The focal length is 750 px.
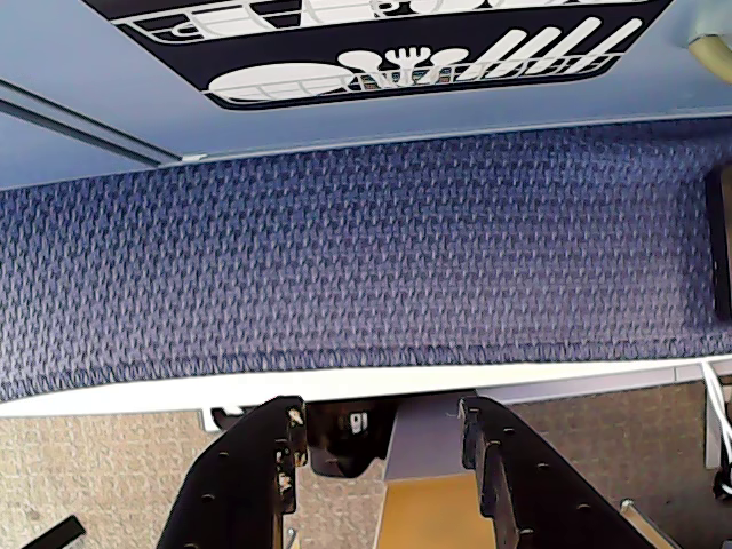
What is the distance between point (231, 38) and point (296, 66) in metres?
0.032

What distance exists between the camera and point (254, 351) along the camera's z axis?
345mm

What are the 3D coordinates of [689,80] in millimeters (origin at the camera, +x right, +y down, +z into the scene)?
(118, -75, 289)

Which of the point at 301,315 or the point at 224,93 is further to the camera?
the point at 301,315

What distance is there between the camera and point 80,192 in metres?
0.343

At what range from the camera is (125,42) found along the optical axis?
21.2cm

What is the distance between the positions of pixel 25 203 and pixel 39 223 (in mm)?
12

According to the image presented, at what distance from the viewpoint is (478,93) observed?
0.945 ft

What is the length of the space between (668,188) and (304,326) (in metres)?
0.178

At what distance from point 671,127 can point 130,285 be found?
0.851 feet

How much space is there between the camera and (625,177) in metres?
0.336

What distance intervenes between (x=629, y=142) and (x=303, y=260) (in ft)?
0.516

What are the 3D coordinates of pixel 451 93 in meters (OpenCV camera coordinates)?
(0.022, -0.068, 0.285)

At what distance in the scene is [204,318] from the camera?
1.129 ft

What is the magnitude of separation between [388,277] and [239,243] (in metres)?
0.070

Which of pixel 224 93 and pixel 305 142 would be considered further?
pixel 305 142

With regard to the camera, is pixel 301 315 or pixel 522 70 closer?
pixel 522 70

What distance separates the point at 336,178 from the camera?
340 mm

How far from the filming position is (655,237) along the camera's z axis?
337mm

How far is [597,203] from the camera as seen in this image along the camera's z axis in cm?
33.7

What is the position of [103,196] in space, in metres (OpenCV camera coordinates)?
(-0.135, -0.034, 0.342)
